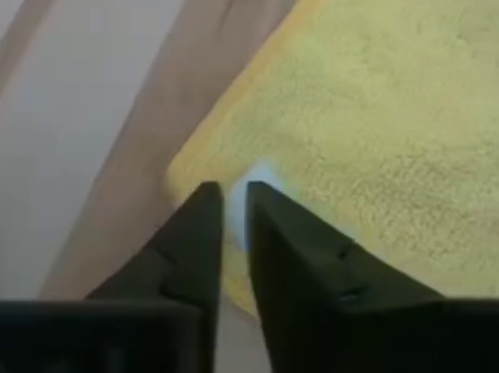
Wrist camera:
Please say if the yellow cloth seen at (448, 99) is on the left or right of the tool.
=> Right
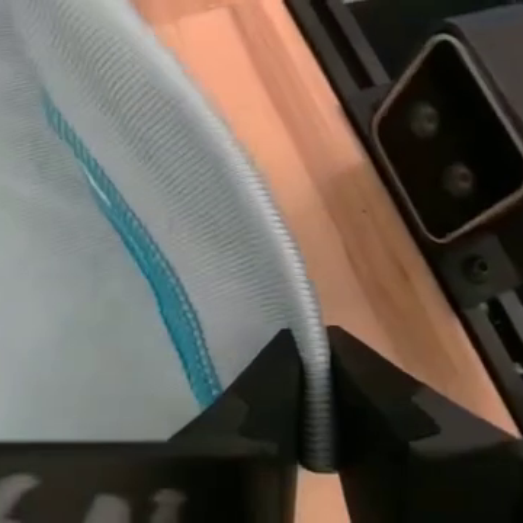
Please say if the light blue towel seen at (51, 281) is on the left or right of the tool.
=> Left
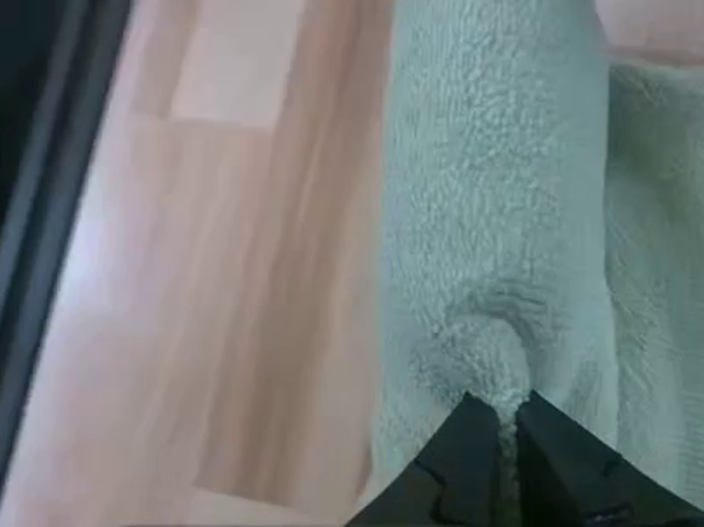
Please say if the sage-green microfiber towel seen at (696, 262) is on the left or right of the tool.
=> Right
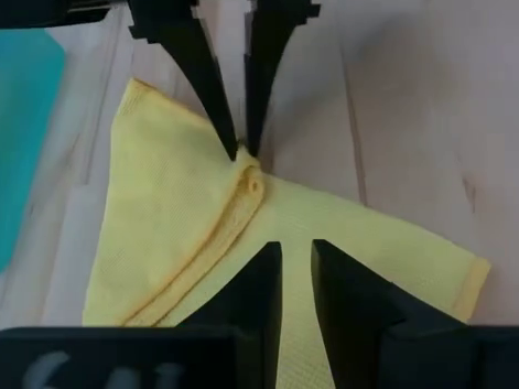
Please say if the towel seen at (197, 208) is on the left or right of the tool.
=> Left
